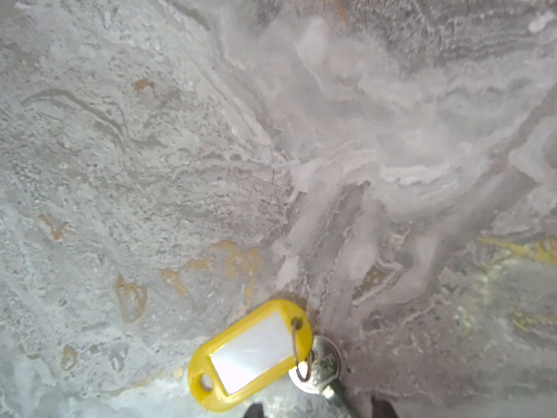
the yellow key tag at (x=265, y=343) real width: 2.2 cm
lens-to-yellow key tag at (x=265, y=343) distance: 12.2 cm
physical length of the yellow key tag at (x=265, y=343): 4.9 cm
